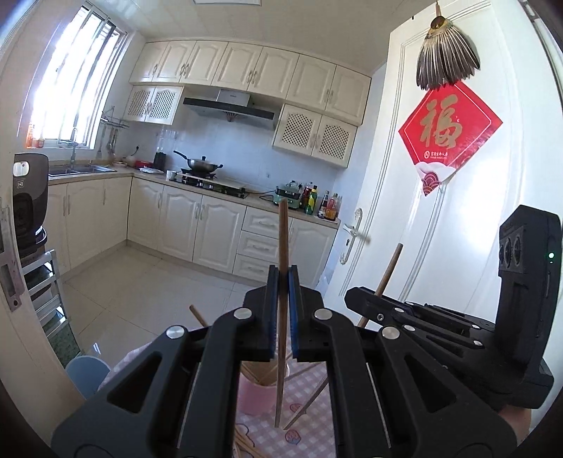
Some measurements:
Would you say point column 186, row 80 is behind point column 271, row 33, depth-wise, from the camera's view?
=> Yep.
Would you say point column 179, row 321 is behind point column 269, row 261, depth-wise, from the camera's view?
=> Nope.
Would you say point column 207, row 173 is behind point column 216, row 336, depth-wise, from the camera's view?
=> Yep.
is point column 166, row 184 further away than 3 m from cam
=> Nope.
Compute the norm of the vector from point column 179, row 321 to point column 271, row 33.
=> 2.43 m.
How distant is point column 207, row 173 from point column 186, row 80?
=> 1.00 m.
